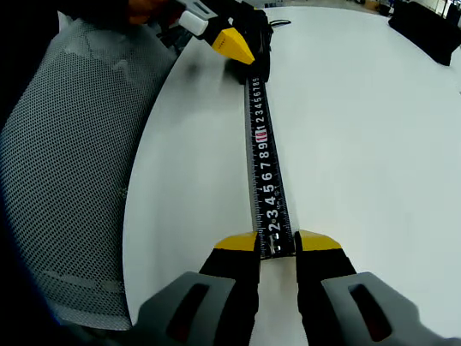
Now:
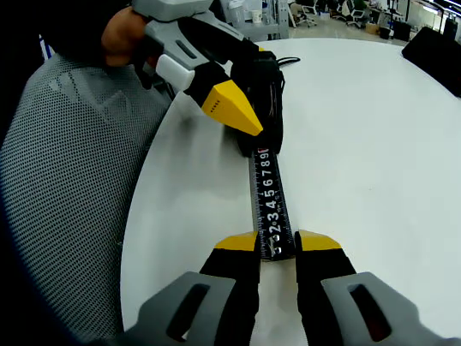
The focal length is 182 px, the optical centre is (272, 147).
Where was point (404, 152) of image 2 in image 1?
[373, 89]
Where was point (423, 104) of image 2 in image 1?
[400, 62]
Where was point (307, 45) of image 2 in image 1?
[300, 12]
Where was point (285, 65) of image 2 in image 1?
[277, 26]
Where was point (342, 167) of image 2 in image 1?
[318, 93]
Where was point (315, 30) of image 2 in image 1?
[313, 2]
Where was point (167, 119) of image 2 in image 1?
[175, 67]
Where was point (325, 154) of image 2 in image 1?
[304, 85]
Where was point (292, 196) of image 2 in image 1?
[277, 110]
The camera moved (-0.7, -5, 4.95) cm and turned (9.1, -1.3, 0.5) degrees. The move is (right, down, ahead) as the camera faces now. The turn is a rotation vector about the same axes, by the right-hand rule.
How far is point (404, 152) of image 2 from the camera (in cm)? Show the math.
In image 1: (373, 89)
Lens distortion: too large to triangulate
Estimated depth ≈ 16.6 cm
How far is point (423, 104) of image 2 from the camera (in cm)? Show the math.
In image 1: (400, 62)
Lens distortion: too large to triangulate
Estimated depth ≈ 22.5 cm
